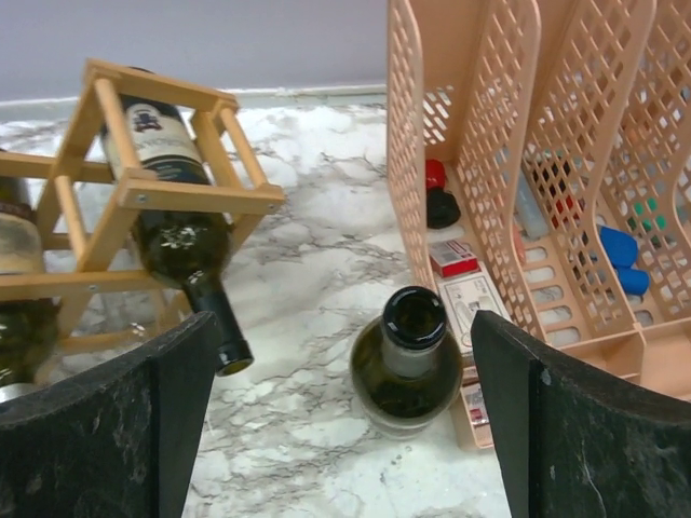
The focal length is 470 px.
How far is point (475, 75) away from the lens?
42.6 cm

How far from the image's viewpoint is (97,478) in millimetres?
81

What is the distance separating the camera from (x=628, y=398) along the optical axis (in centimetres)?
7.6

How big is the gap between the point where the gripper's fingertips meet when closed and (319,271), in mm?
383

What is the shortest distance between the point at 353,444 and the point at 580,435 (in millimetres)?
407

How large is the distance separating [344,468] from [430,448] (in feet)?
0.275

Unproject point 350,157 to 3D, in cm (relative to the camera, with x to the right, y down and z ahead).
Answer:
(0.7, -12.9, 59.3)

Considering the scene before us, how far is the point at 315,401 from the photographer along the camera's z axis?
18.56 inches

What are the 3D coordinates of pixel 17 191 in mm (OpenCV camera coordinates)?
(-281, -58, 410)

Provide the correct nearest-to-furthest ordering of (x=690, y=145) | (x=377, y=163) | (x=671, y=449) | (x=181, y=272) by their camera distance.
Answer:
(x=671, y=449) → (x=181, y=272) → (x=690, y=145) → (x=377, y=163)

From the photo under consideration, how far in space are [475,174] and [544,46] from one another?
5.36 inches

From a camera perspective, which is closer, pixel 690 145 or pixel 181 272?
pixel 181 272

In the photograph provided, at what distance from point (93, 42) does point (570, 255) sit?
61.8 centimetres

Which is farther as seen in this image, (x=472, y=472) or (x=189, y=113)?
(x=189, y=113)

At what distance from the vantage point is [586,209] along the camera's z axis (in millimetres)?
433

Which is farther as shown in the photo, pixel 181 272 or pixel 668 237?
pixel 668 237

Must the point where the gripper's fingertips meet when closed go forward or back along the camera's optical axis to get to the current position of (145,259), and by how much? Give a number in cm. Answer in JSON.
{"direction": "forward", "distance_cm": 22.1}

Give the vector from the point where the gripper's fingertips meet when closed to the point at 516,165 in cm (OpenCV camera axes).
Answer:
(13.9, -9.6, 22.9)

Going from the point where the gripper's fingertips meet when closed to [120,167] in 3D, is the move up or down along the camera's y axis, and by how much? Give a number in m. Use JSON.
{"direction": "up", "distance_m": 0.083}

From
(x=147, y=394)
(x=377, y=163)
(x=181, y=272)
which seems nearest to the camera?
(x=147, y=394)

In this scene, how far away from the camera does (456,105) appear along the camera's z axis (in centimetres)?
47.0

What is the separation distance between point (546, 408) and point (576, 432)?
1.2 cm

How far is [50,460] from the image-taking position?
0.228 feet

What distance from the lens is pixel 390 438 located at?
0.451m

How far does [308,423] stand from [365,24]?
18.04 inches

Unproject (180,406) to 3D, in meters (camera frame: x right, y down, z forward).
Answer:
(-0.041, 0.037, 0.118)

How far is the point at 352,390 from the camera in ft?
1.553
